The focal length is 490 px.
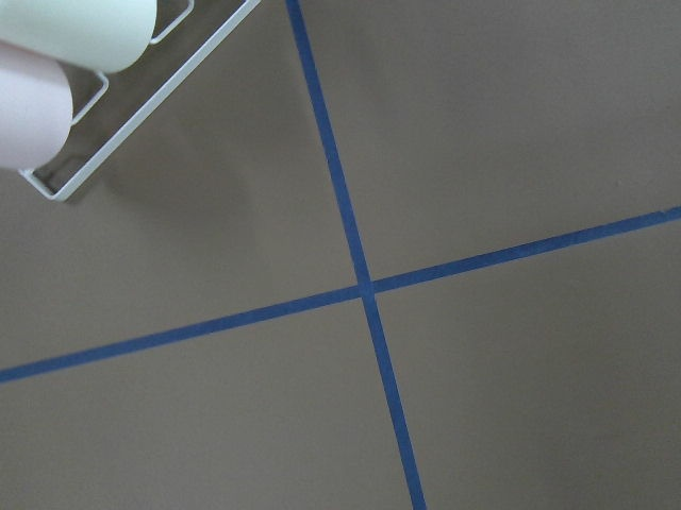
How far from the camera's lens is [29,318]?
0.368m

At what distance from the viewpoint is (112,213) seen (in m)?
0.368

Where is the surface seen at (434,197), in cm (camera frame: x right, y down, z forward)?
(7.0, -4.6, 37.1)

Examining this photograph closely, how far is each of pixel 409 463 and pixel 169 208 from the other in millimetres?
262

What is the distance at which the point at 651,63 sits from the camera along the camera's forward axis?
37.3 centimetres

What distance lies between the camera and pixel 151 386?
369 mm

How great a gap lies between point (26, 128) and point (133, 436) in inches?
9.06

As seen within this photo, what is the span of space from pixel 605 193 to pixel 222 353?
31.2 centimetres

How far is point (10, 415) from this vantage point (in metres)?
0.368

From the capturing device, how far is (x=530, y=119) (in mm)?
372

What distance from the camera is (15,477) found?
14.51 inches

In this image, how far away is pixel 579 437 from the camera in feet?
1.223

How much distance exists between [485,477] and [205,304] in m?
0.247

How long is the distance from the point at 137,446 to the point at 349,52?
1.099 ft

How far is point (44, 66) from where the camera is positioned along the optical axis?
260 millimetres

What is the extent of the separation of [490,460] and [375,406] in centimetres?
9.6

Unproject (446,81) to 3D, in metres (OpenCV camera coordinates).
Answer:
(0.079, -0.133, 0.371)

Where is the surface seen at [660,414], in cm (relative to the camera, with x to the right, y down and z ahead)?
(24.2, 11.9, 37.3)
